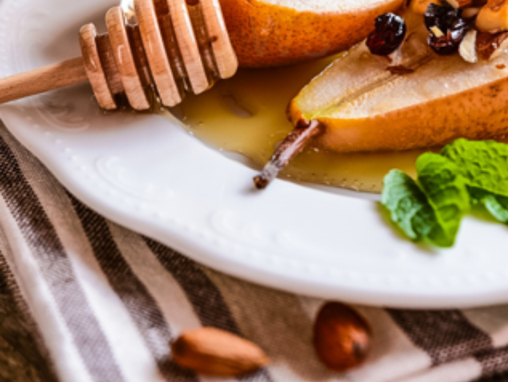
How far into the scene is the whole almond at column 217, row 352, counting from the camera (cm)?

The camera is 26.5cm from the whole almond at column 217, row 352.

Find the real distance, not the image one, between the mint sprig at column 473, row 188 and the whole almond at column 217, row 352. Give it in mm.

The distance is about 72mm.

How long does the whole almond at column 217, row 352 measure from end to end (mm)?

About 21mm.

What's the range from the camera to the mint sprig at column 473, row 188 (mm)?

I'd say 291mm.

